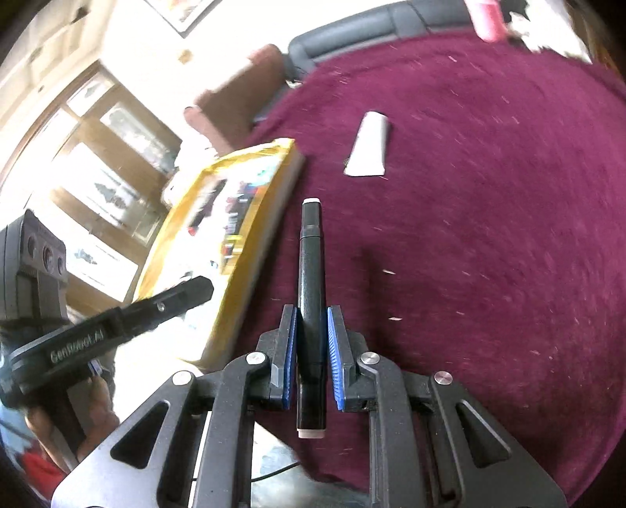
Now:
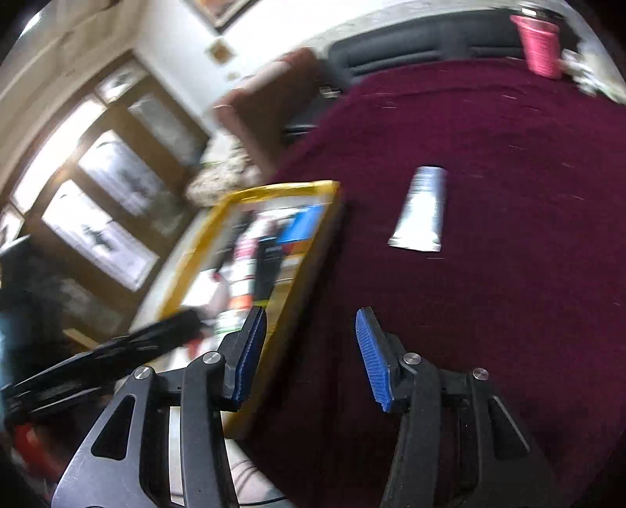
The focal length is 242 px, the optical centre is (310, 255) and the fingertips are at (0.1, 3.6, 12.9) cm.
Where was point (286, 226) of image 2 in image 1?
[252, 183]
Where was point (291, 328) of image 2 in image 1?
[262, 257]
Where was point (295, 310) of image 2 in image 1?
[265, 241]
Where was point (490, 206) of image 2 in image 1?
[429, 136]
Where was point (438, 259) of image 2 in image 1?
[382, 181]
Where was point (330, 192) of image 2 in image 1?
[288, 147]
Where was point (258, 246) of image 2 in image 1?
[229, 203]
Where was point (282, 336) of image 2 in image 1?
[255, 262]
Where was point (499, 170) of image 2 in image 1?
[439, 112]
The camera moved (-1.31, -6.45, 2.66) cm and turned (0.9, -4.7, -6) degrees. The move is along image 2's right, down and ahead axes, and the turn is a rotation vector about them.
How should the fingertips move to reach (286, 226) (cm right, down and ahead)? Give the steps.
Same point in image 1: (252, 183)
Lens distortion: too large to triangulate
Depth by eye ≈ 28.6 cm
Right of the camera = (x - centre x) × depth / focal length = (286 - 310) × 28.6 / 242 = -2.8 cm
Down from the camera = (y - centre y) × depth / focal length = (226 - 255) × 28.6 / 242 = -3.4 cm
Offset = (right, down, depth) - fingertips = (-2.8, -3.4, 28.6) - (0.1, 3.6, 12.9) = (-2.9, -7.0, 15.7) cm
Between the fingers? no
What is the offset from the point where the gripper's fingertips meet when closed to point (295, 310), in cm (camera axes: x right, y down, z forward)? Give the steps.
Same point in image 1: (265, 241)
Lens distortion: small
Corrected for the turn = (265, 241) rotated by (-0.9, 4.7, 6) degrees = (287, 241)
Parallax in y = 241 - 310 = -69 px
Pixels from centre = 241 - 255 = -14 px
Depth = (focal length × move down - pixels from centre × move ahead) / parallax = (242 × (-6.45) - (-14) × 2.66) / (-69) = (-1560.9 - (-37.24)) / (-69) = -1523.66 / (-69) = 22.1 cm
Right of the camera ≈ -1.4 cm
Down from the camera ≈ 5.2 cm
Offset = (right, down, depth) - fingertips = (-1.4, 5.2, 22.1) - (0.1, 3.6, 12.9) = (-1.5, 1.6, 9.2) cm
Between the fingers? no
